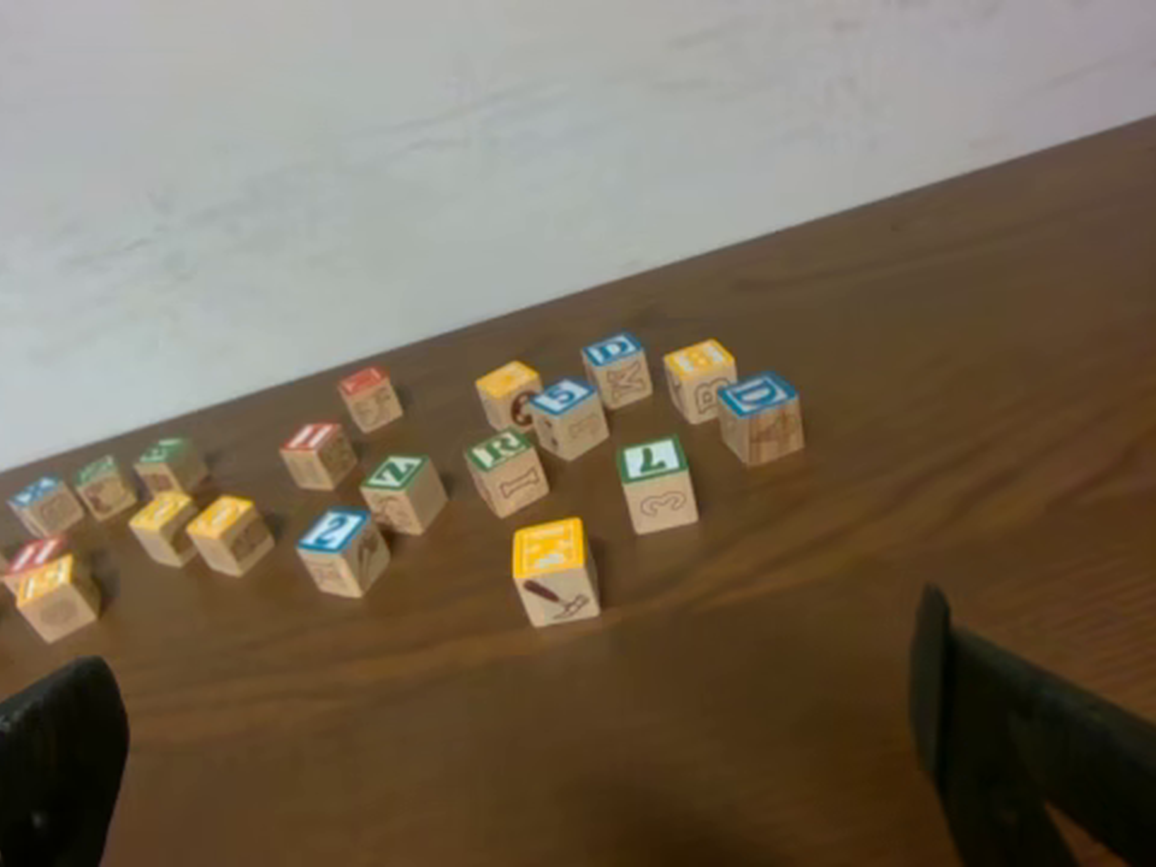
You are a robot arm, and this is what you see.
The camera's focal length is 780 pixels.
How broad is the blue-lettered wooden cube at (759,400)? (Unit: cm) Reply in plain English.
3.8 centimetres
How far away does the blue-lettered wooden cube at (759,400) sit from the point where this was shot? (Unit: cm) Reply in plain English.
Maybe 37.1 centimetres.
